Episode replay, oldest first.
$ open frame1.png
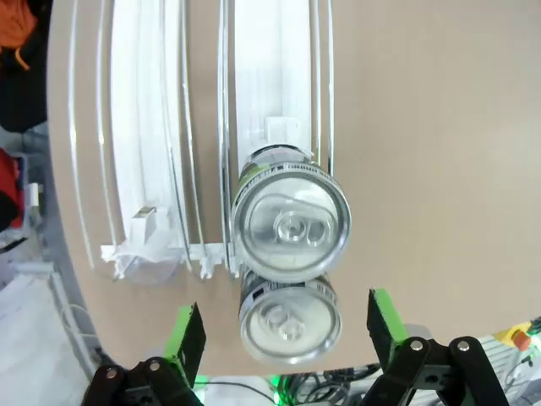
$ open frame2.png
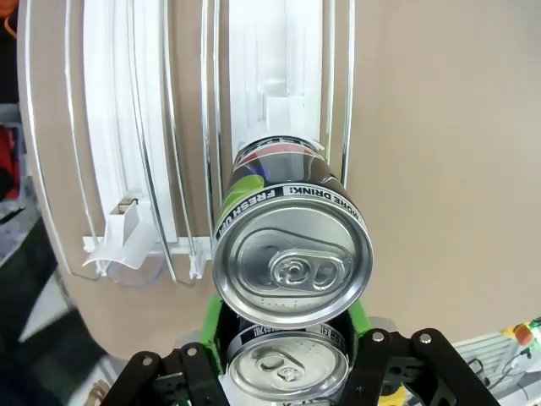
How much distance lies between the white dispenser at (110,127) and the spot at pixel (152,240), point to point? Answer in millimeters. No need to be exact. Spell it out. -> Ninety-seven millimetres
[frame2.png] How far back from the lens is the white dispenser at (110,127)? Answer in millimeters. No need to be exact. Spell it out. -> Two hundred fourteen millimetres
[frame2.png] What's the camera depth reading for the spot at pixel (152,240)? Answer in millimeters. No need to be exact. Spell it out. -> Two hundred thirty-seven millimetres
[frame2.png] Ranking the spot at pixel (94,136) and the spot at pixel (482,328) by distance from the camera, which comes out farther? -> The spot at pixel (482,328)
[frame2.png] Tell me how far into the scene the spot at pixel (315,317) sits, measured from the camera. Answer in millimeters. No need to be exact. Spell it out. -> One hundred four millimetres
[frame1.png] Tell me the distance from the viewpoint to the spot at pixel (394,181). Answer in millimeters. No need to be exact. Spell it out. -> Two hundred eighty-six millimetres
